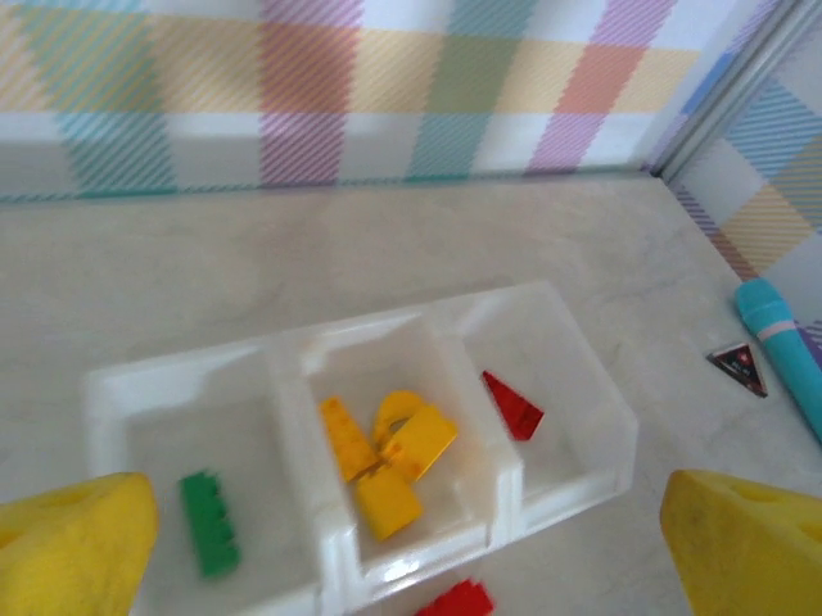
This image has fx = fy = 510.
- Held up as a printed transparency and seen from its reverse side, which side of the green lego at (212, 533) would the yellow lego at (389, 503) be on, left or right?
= left
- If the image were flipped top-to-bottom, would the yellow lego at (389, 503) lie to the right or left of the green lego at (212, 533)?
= right
